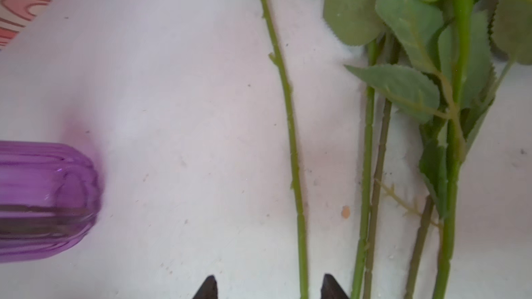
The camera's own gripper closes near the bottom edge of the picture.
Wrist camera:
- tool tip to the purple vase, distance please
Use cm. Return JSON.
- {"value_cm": 21.7}
